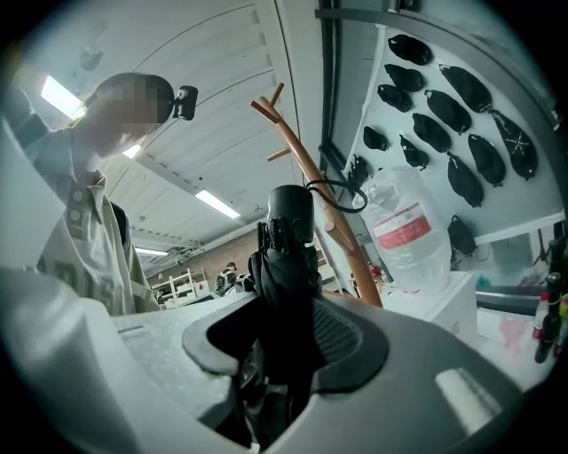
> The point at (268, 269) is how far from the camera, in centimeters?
Maybe 9.1 centimeters.
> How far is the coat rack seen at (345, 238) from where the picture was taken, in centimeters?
I'd estimate 18.4 centimeters.
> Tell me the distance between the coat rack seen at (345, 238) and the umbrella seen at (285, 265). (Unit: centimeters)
I'd say 13.0 centimeters.
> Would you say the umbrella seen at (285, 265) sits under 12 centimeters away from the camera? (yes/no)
yes
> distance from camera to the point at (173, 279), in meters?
About 3.475 meters from the camera.
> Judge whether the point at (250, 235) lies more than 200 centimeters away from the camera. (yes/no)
yes
